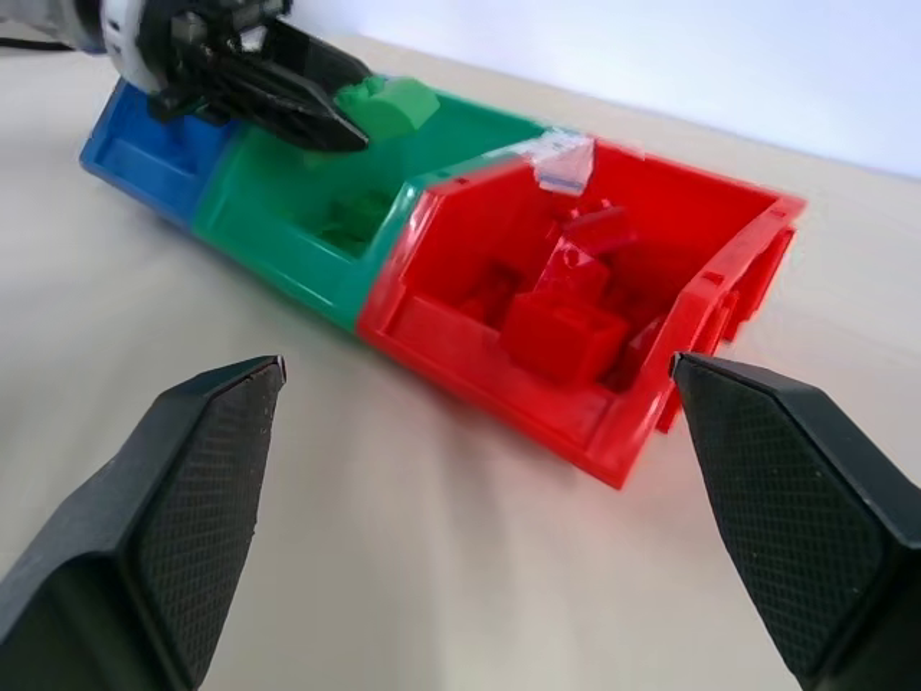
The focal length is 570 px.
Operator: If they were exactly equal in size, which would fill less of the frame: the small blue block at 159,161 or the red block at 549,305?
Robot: The small blue block
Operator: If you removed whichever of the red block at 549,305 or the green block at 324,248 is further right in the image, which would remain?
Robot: The green block
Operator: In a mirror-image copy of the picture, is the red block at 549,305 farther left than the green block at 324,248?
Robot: Yes
